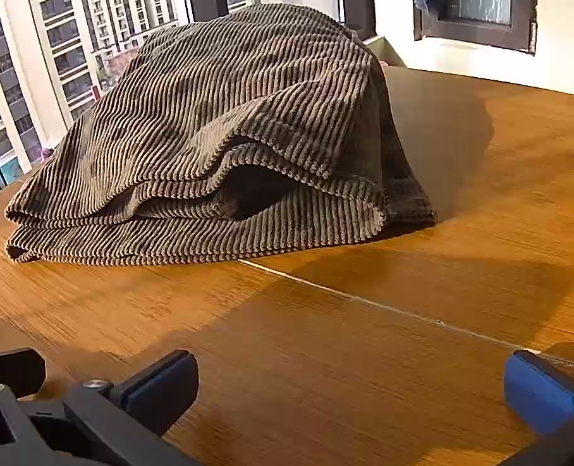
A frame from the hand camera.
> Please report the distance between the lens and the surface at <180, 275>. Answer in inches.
around 8.5 inches
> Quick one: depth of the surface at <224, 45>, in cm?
around 28.0 centimetres
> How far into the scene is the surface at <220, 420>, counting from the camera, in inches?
around 5.9 inches
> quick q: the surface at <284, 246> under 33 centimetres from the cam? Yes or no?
yes
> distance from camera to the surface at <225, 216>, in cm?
around 22.9 centimetres
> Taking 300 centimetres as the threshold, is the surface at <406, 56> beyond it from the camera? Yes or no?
no
